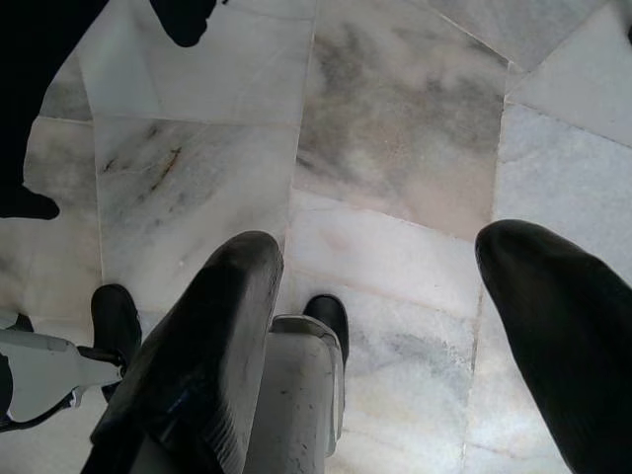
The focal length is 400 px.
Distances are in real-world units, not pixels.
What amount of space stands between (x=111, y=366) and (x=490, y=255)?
22.21 inches

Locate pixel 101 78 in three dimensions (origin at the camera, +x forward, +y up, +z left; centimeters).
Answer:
(65.8, 25.5, 35.6)

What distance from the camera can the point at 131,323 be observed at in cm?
61.9

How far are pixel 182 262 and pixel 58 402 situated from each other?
254 millimetres

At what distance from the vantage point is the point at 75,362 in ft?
1.492

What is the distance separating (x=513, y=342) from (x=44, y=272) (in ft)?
2.453

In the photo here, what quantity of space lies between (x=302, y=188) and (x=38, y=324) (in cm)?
48.7

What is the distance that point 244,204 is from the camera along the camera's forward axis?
63.2 centimetres

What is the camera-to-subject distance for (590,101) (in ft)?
1.980

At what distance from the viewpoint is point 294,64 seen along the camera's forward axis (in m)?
0.634

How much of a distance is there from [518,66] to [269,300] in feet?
2.196

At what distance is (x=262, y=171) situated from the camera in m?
0.632

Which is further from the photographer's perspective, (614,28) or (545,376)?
(614,28)

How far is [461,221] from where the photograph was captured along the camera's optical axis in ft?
1.986

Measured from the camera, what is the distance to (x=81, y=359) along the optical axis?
18.34 inches

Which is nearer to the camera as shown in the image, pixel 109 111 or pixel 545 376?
pixel 545 376

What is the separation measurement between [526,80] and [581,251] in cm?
64.4

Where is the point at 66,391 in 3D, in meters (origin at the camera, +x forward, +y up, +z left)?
(0.443, -0.177, 0.278)

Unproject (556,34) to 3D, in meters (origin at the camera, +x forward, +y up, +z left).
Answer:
(0.612, 0.305, -0.369)

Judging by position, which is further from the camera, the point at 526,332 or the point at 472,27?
the point at 472,27

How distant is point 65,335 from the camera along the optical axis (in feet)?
2.117
